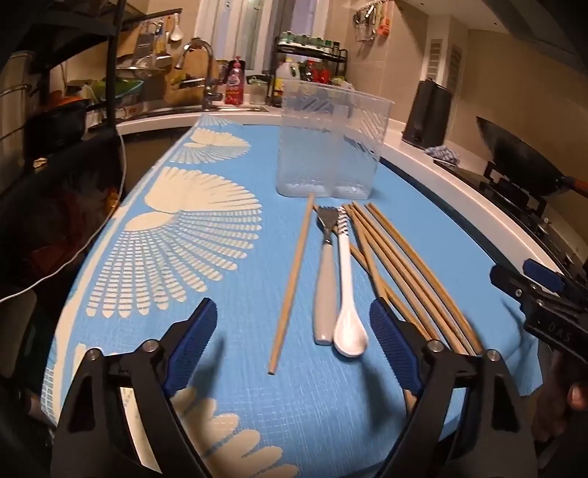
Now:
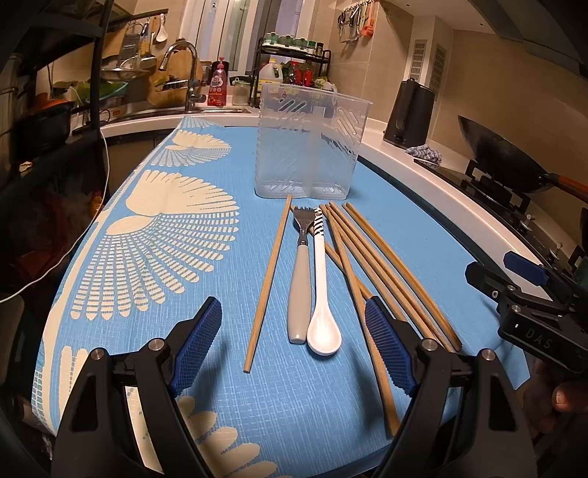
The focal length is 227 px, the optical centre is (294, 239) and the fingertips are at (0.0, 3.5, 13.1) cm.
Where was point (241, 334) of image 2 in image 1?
[266, 335]
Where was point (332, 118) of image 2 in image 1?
[353, 118]
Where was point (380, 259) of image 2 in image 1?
[403, 260]
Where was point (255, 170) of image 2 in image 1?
[278, 168]
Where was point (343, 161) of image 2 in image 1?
[365, 161]
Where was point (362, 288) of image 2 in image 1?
[387, 289]
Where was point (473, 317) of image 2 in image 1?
[495, 318]
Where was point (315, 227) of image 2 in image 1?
[339, 226]
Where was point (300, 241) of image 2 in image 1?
[324, 240]
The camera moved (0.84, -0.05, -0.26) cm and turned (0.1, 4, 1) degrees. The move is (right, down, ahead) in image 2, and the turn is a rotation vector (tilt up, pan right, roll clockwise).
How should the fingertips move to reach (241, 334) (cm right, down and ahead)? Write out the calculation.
Same point in image 1: (266, 335)
Lens distortion: too large to triangulate
Depth by eye: about 14.0 cm
Right of the camera: about -3.5 cm
Down from the camera: about 6.4 cm
From the fingertips = (right, down, depth) - fingertips = (-3.5, 6.4, 14.0) - (0.0, 3.5, 13.1) = (-3.5, 2.9, 0.9) cm
Between the fingers? no
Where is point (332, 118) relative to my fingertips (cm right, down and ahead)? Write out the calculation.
Same point in image 1: (353, 118)
Lens distortion: too large to triangulate
Depth by eye: about 26.0 cm
Right of the camera: about 4.9 cm
Down from the camera: about -15.6 cm
From the fingertips = (right, down, depth) - fingertips = (4.9, -15.6, 26.0) - (0.0, 3.5, 13.1) = (4.9, -19.1, 12.9) cm
Between the fingers? no
